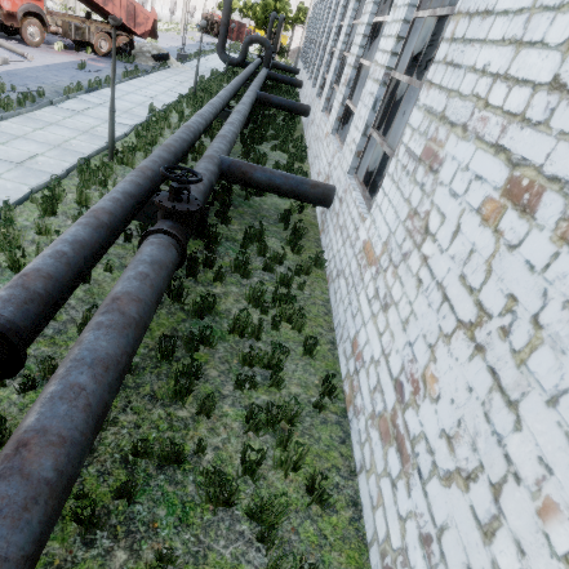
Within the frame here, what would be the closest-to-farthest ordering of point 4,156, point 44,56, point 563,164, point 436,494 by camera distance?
1. point 563,164
2. point 436,494
3. point 4,156
4. point 44,56

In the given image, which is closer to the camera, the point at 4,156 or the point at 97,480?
the point at 97,480

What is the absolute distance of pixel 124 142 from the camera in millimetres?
12297

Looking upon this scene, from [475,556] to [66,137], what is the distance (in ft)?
45.7

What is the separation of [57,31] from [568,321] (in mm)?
29912

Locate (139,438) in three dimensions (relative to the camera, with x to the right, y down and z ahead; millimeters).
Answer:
(-1668, 1773, 4473)

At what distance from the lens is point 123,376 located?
12.7ft

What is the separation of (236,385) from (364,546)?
2442 mm

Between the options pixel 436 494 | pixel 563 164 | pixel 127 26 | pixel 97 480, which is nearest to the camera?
pixel 563 164

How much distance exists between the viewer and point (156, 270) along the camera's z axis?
5251 mm

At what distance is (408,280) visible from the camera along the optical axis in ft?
16.6

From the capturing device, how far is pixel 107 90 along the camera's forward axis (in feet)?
62.7

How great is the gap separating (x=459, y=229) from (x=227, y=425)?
3.41m

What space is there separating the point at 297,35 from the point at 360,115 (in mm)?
68332

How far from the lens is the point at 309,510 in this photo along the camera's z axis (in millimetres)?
4323

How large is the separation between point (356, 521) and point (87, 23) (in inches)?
1212

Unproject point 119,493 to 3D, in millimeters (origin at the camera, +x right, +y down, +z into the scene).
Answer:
(-1620, 2050, 3738)

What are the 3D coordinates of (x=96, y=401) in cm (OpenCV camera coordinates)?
(-162, 101, 333)

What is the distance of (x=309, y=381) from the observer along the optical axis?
242 inches

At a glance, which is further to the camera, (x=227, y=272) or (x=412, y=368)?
(x=227, y=272)

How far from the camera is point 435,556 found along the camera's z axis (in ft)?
10.2

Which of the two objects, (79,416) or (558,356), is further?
(79,416)

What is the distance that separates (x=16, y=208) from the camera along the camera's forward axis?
26.5 feet
